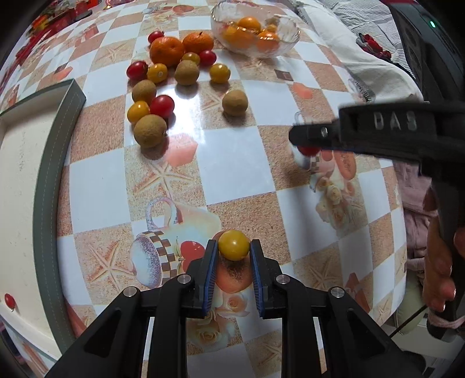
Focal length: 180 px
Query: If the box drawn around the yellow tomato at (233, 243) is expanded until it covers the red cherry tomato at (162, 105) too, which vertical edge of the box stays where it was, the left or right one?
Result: Right
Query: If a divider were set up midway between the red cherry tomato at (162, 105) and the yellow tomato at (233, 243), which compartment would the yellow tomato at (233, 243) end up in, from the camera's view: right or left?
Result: Right
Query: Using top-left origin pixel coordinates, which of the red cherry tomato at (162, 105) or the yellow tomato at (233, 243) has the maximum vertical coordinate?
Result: The yellow tomato
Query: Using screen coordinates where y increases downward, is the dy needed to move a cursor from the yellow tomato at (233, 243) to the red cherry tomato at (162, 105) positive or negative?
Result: Negative
